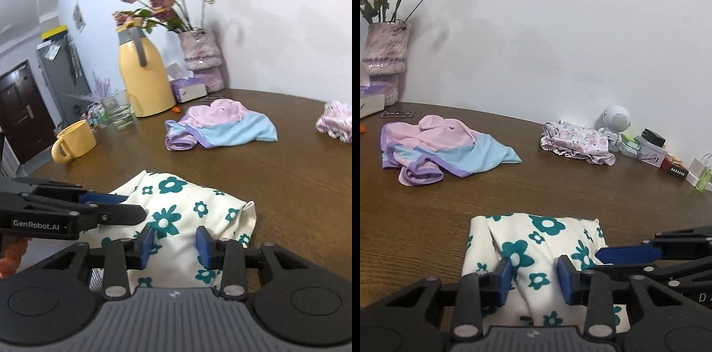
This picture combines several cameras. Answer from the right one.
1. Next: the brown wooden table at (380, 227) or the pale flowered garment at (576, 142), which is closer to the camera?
brown wooden table
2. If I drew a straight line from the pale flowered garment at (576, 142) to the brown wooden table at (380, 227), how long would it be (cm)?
39.3
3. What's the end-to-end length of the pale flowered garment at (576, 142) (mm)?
152
